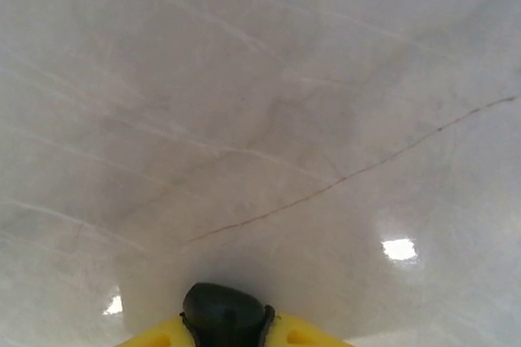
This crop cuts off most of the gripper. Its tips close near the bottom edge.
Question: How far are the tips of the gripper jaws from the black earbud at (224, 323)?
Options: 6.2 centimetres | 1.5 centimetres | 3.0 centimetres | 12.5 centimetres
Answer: 1.5 centimetres

